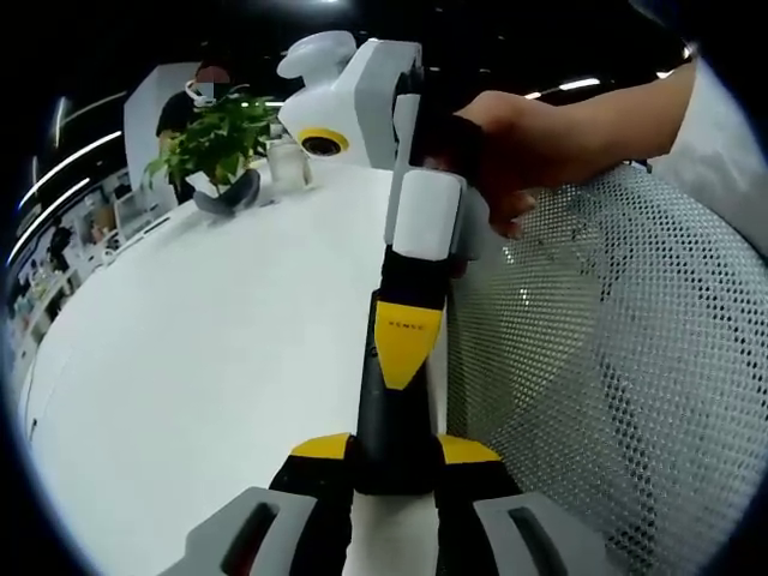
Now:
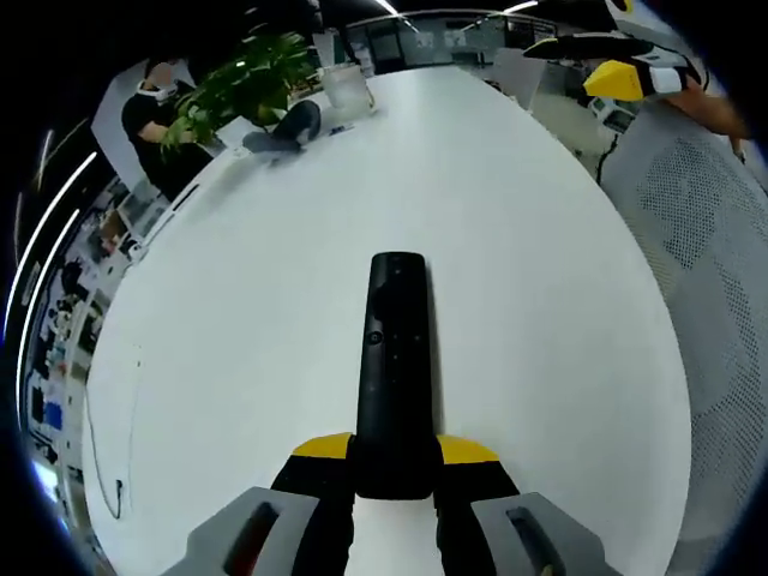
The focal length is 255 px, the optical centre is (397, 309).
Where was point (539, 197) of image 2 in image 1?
[345, 286]
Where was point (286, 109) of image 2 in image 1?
[235, 175]
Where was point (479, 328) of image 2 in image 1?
[205, 389]
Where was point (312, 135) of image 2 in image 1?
[247, 204]
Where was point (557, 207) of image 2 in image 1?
[356, 296]
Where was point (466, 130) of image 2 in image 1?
[351, 216]
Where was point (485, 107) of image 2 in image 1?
hidden
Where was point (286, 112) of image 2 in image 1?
[236, 176]
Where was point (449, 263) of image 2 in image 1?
[222, 336]
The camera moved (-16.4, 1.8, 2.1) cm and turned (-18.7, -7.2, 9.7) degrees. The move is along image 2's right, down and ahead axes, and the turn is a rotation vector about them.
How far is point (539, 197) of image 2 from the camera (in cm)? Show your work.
Same point in image 1: (345, 286)
Lens distortion: too large to triangulate
Depth by eye ≈ 19.8 cm
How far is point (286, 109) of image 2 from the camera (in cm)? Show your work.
Same point in image 1: (235, 175)
Lens distortion: too large to triangulate
Depth by eye ≈ 35.6 cm
